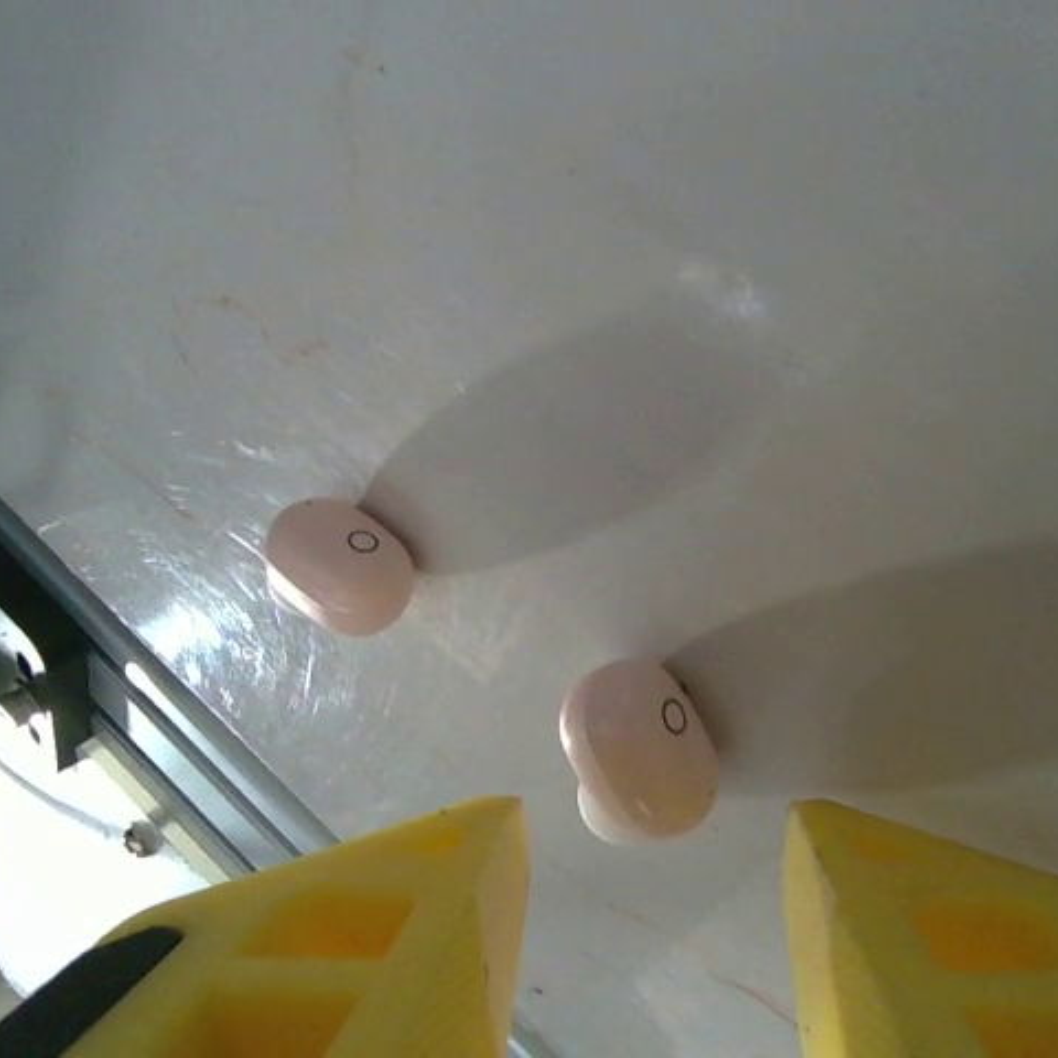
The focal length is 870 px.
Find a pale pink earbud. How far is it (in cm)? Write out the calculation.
Pixel: (635, 739)
Opposite edges: (615, 662), (663, 836)
Span in pixels = √((663 - 615)² + (836 - 662)²) = 180 px
Real span ≈ 2.0 cm
Depth = focal length × real span / span in pixels = 870 × 2.0 / 180 = 9.7 cm
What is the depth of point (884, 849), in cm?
7.8
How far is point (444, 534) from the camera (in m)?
0.115
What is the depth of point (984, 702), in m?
0.082
